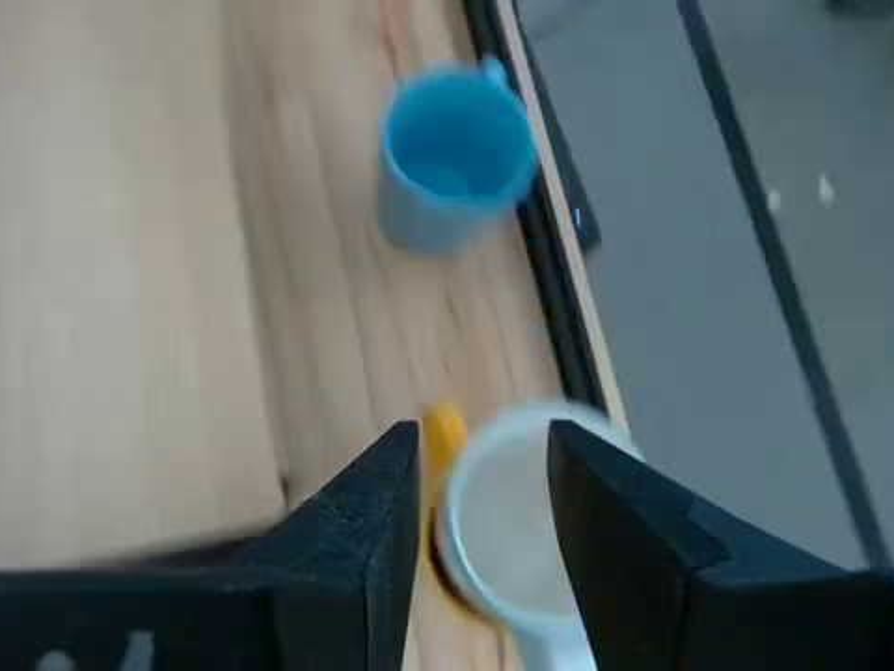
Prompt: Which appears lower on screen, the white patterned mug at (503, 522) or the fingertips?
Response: the white patterned mug at (503, 522)

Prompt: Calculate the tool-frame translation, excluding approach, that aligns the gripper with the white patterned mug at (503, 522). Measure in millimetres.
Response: 15 millimetres right and 90 millimetres down

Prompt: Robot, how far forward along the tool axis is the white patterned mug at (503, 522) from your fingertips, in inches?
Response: approx. 3.6 inches

